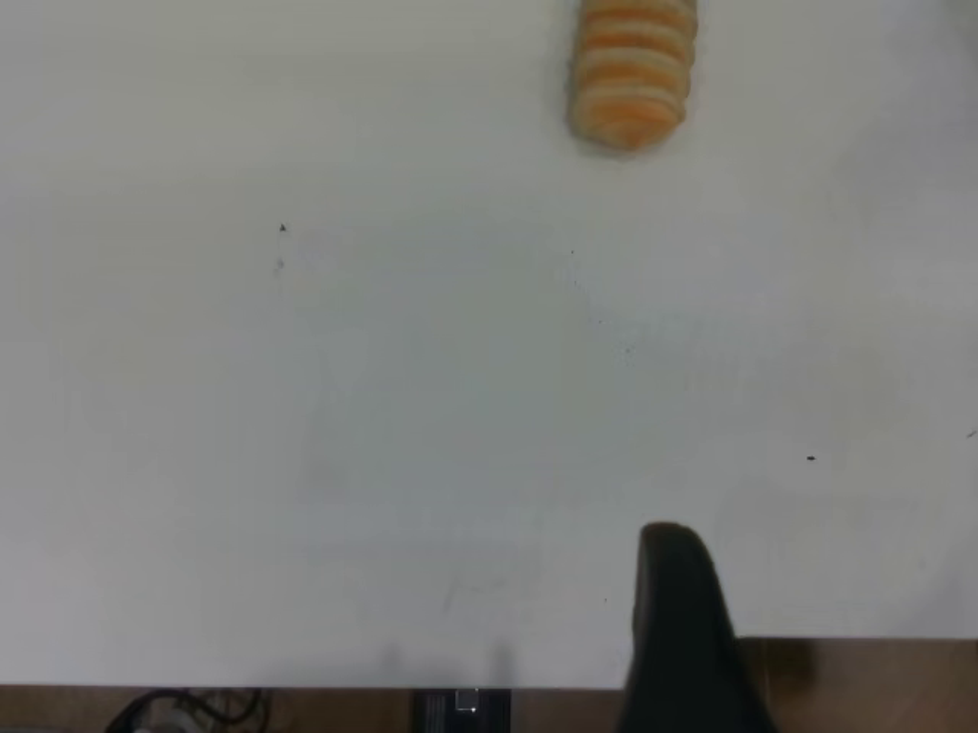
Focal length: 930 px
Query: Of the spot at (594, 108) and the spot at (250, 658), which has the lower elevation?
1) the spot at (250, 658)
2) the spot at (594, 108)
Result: 1) the spot at (250, 658)
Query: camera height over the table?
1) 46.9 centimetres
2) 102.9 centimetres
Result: 1) 46.9 centimetres
